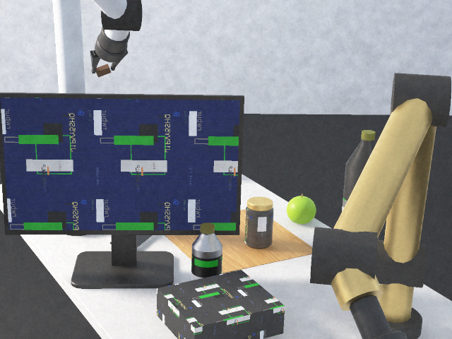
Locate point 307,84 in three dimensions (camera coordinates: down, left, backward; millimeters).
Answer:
(-578, -554, -5613)

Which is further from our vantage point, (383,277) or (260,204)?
(260,204)

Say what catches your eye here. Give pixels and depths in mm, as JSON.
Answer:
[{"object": "jar", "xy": [259, 222], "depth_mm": 1933}, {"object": "box", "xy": [220, 308], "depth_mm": 1564}]

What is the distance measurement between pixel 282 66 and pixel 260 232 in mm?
3726

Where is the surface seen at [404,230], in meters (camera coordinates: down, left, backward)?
(0.111, -0.323, -1.499)

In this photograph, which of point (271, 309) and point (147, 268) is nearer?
point (271, 309)

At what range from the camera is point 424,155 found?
1416 millimetres

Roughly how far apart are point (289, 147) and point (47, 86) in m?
1.708

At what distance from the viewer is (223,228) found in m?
1.812

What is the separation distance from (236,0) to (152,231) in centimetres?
380.1

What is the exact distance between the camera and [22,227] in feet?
5.856

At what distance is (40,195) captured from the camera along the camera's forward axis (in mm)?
1763

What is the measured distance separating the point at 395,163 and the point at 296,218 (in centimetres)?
81.8

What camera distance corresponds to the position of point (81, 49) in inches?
73.68

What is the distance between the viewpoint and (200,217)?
5.907ft

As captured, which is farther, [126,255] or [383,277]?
[126,255]

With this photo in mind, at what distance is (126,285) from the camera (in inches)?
69.15

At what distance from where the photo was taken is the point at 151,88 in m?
5.551
